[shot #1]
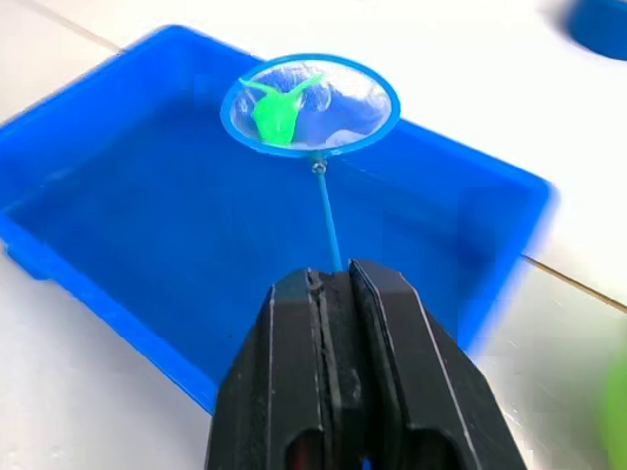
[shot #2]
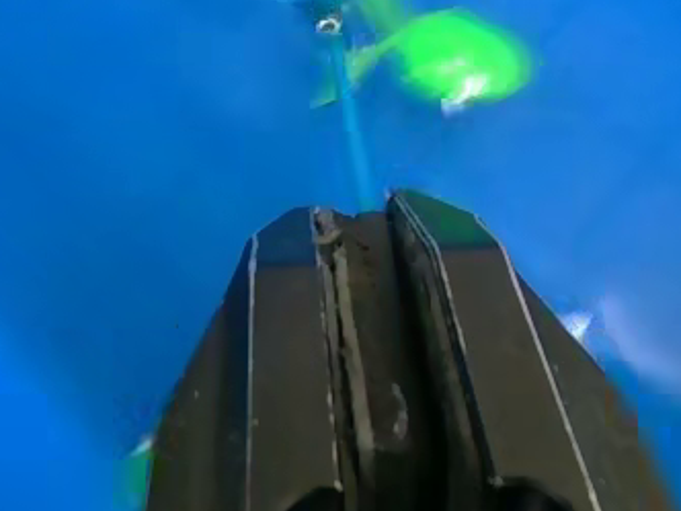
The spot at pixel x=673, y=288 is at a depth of 15.5 cm.
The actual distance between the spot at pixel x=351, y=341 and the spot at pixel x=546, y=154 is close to 10.6 cm.
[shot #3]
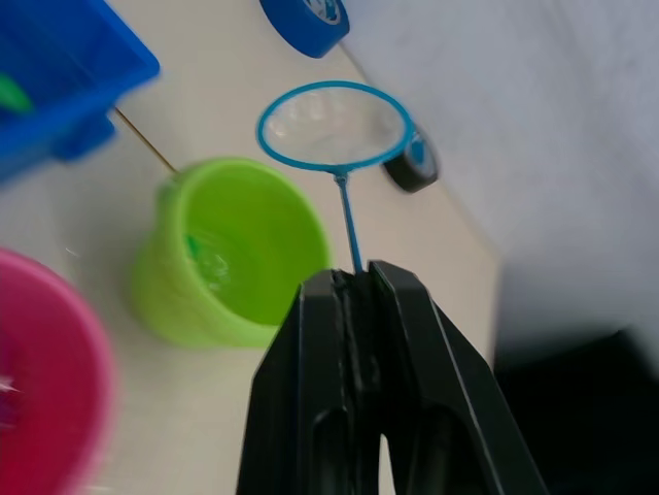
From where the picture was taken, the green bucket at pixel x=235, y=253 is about 26.6 cm away.
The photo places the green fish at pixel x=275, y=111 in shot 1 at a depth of 20.0 cm.
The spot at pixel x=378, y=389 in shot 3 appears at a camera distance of 6.4 cm.
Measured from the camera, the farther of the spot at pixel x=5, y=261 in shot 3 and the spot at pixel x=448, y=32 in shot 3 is the spot at pixel x=448, y=32 in shot 3.
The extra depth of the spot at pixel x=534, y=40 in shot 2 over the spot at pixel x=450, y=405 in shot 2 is 10.5 cm.
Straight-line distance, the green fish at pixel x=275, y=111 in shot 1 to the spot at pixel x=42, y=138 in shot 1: 19.6 cm.
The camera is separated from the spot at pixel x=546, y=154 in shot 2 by 16.3 cm.
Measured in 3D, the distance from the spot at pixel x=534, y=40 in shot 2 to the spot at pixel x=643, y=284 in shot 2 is 5.5 cm.
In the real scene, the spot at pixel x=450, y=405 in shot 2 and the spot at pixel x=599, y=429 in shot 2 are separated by 1.1 cm, point to point.
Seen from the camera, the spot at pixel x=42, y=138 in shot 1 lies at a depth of 30.5 cm.
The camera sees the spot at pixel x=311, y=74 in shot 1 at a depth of 20.9 cm.
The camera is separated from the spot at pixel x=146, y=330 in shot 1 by 21.7 cm.
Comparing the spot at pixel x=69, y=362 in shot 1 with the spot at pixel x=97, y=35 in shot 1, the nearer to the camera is the spot at pixel x=69, y=362 in shot 1.
